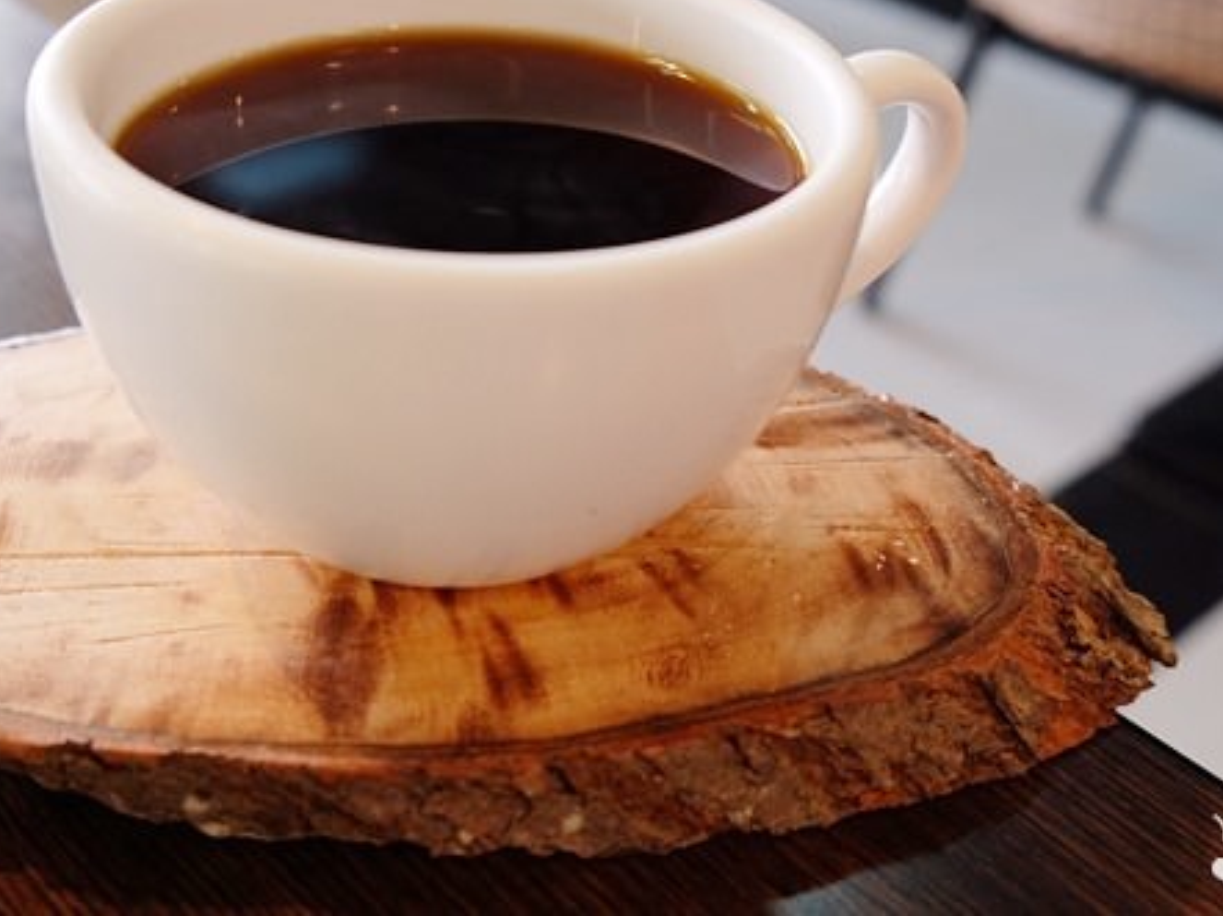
the depth at the wooden tree slice coaster? Roughly is fine. Answer in a sentence.
The scene depth at the wooden tree slice coaster is 36 centimetres.
What depth would a depth sensor at the camera report for the cup rim? Roughly is fine. Answer in a sentence.
The range from the camera to the cup rim is 33 centimetres.
Is the white coffee cup farther from the camera than the cup handle, or is it the other way around? Answer in a sentence.
Of the white coffee cup and the cup handle, the one with the larger depth is the cup handle.
